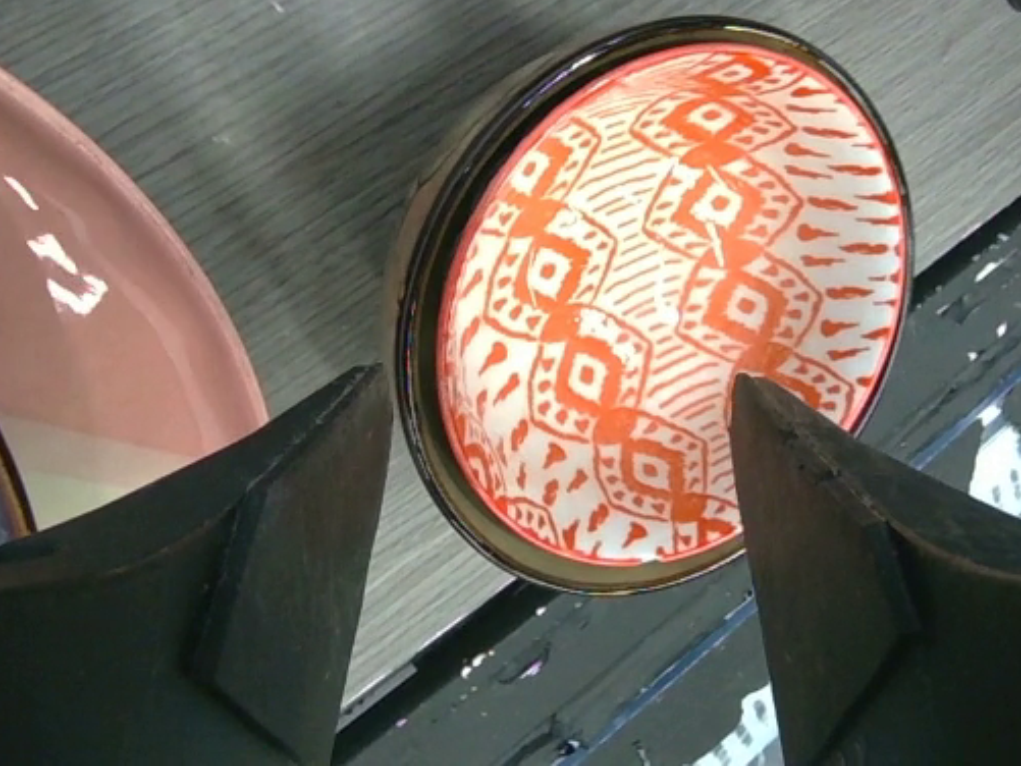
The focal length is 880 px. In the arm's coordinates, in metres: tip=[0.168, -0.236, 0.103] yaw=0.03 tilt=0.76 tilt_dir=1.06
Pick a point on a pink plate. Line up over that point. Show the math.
Pink plate: pixel (41, 261)
Spot straight below the gripper: (443, 306)
Offset right in the image ≈ -0.075 m
Offset up in the image ≈ 0.021 m
Image right, in the arm's axes = (cos(yaw), sin(yaw)) = (cos(0.03), sin(0.03)) = (1.000, 0.030)
Image up, in the arm's axes = (-sin(yaw), cos(yaw)) = (-0.030, 1.000)
Move = offset right · image right + offset up · image up = -0.075 · (1.000, 0.030) + 0.021 · (-0.030, 1.000) = (-0.076, 0.019) m
New position = tip + move = (0.168, -0.236) + (-0.076, 0.019) = (0.092, -0.217) m
Distance to move = √((-0.076)² + 0.019²) = 0.078 m
Lined up already (within 0.02 m)? 0.078 ≥ 0.02, so no
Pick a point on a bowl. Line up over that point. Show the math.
Bowl: pixel (653, 245)
Spot straight below the gripper: (443, 306)
Offset right in the image ≈ 0.061 m
Offset up in the image ≈ 0.006 m
Image right, in the arm's axes = (cos(yaw), sin(yaw)) = (cos(0.03), sin(0.03)) = (1.000, 0.030)
Image up, in the arm's axes = (-sin(yaw), cos(yaw)) = (-0.030, 1.000)
Move = offset right · image right + offset up · image up = 0.061 · (1.000, 0.030) + 0.006 · (-0.030, 1.000) = (0.061, 0.008) m
New position = tip + move = (0.168, -0.236) + (0.061, 0.008) = (0.229, -0.228) m
Distance to move = √(0.061² + 0.008²) = 0.062 m
Lined up already (within 0.02 m)? 0.062 ≥ 0.02, so no
